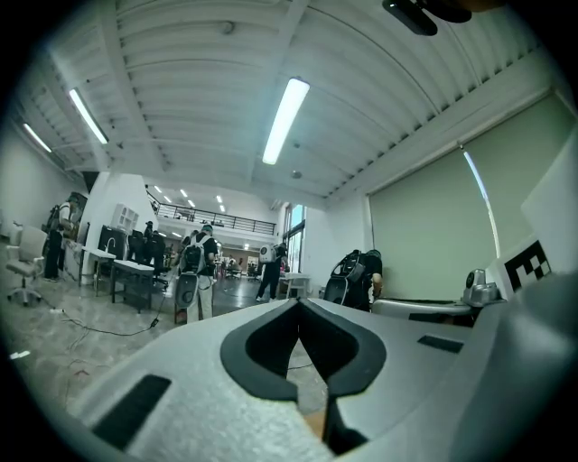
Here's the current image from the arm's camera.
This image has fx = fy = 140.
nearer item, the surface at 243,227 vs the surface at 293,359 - the surface at 293,359
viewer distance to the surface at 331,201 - 310 centimeters
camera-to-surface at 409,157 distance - 144 centimeters
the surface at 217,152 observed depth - 196 centimeters
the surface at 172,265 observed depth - 266 centimeters
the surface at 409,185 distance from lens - 168 centimeters
